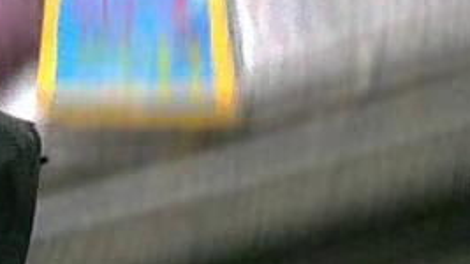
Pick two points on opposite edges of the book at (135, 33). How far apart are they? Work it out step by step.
True span ≈ 16.0 cm
Edge pixels: (43, 33), (229, 33)
Apparent span = 229 - 43 = 186 px
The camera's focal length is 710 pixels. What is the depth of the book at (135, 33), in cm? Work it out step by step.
Depth = focal length * true span / apparent span = 710 * 16.0 / 186 = 61.1 cm
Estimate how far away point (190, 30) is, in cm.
61.1
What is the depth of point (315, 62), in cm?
60.2
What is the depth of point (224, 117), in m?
0.594
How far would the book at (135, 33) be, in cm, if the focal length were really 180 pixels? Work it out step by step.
Depth = focal length * true span / apparent span = 180 * 16.0 / 186 = 15.5 cm
